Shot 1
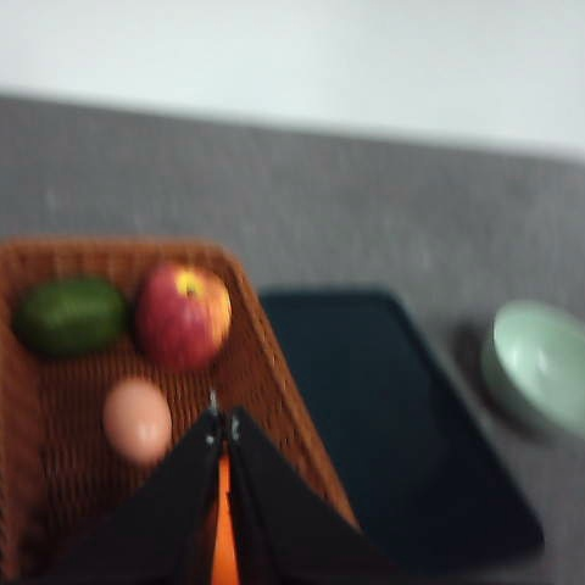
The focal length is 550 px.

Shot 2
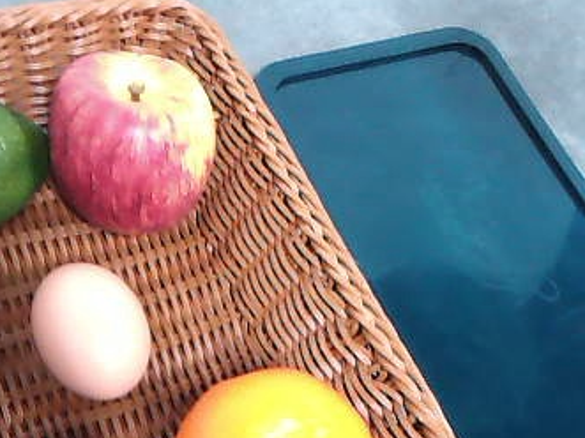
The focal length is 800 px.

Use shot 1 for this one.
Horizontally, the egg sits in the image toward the left.
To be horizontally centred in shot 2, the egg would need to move right.
